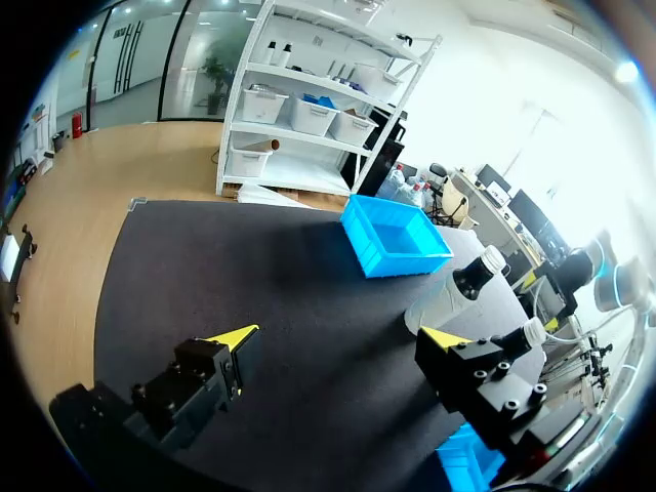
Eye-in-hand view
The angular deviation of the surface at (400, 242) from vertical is 89°.
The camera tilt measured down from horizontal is 41°.
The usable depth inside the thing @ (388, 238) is 2.6 in.
